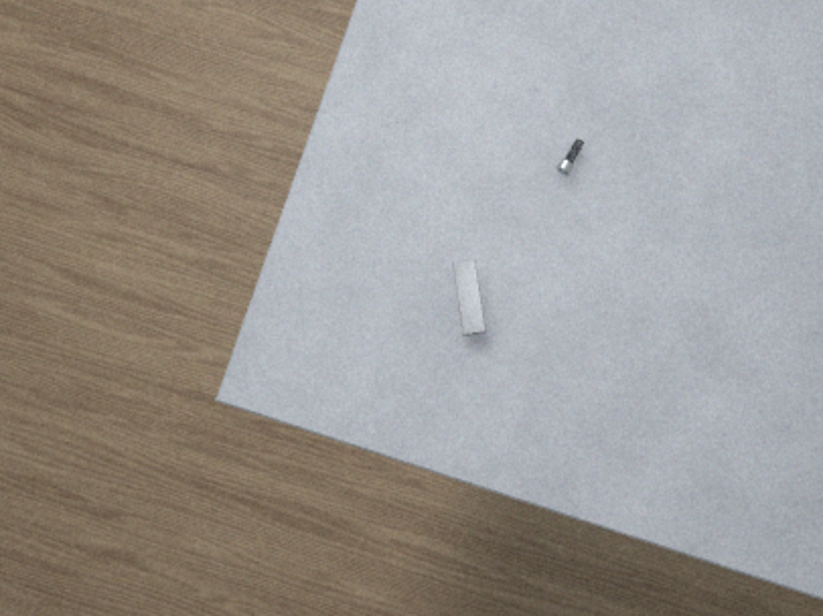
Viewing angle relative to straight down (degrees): 7
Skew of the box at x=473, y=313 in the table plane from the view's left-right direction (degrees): 82
